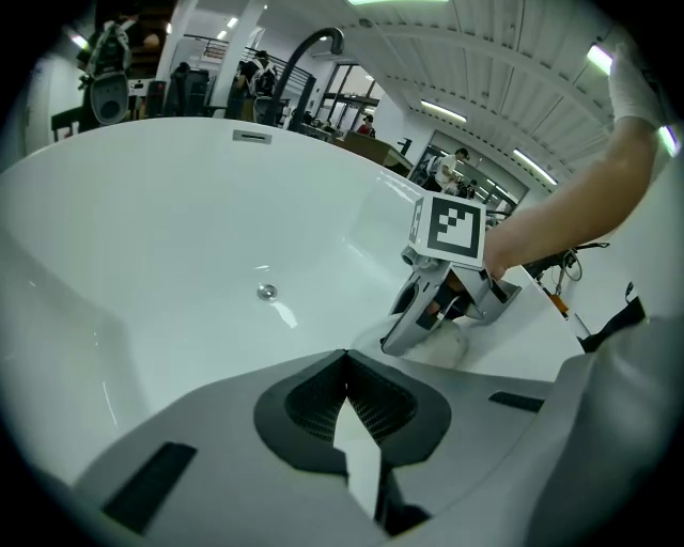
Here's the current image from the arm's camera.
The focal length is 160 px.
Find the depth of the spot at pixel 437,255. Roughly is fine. About 0.14 m
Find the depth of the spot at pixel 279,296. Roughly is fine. About 0.51 m
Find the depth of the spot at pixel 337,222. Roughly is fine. About 0.79 m
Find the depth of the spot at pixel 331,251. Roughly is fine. About 0.79 m
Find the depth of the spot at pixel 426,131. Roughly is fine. About 3.55 m
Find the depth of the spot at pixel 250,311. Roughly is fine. About 0.43 m
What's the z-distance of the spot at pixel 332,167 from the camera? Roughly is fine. About 0.57 m
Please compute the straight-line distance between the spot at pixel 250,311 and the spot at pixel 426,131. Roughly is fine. About 6.00 m
